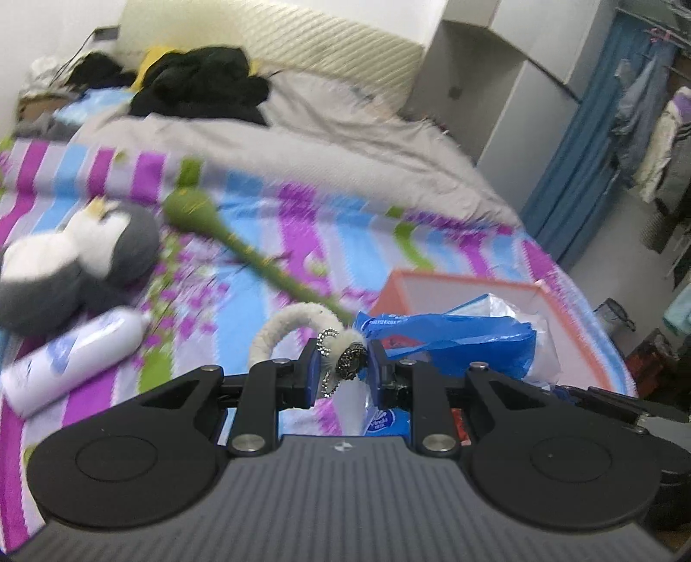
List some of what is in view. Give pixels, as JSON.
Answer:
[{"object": "white fuzzy headband", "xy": [284, 328]}]

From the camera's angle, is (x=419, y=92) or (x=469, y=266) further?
(x=419, y=92)

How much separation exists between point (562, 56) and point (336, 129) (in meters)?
1.744

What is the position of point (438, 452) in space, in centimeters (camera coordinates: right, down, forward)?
(1.9, 3.7, 5.6)

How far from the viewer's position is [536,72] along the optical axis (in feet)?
4.807

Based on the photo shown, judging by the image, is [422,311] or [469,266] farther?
[469,266]

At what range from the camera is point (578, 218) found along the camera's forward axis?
1.885 m

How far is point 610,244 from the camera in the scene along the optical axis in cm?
175.6

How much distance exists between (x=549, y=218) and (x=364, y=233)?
2.191 metres

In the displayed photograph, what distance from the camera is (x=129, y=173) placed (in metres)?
0.519

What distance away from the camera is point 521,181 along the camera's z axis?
2114 millimetres

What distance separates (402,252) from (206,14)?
1673 mm

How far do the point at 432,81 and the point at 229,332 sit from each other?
211.1 centimetres

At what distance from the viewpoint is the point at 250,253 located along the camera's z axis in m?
0.510

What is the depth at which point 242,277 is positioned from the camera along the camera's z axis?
50.3 centimetres

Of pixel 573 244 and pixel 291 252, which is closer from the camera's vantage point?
pixel 291 252

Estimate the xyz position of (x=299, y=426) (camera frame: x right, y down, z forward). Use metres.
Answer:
(-0.053, 0.179, 0.341)

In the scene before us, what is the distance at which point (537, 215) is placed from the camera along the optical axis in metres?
2.258
